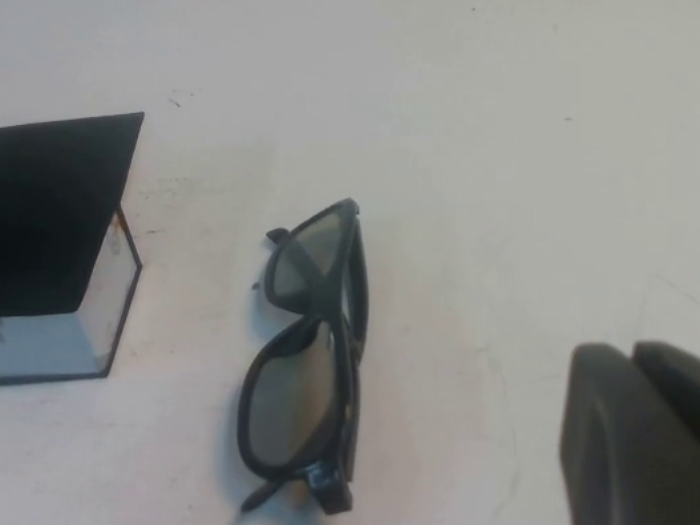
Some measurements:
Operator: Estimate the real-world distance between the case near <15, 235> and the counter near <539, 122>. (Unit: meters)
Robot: Straight line: 0.25 m.
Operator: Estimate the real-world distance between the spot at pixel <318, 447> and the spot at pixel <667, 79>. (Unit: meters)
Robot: Straight line: 0.28 m.
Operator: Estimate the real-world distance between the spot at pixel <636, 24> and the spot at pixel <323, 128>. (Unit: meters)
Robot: Straight line: 0.19 m.
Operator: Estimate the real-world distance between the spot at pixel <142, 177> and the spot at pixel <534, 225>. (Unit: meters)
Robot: Straight line: 0.20 m.
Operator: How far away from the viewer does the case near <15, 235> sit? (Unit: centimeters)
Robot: I'd say 31 cm.
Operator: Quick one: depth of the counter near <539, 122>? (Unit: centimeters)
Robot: Roughly 40 cm from the viewpoint.
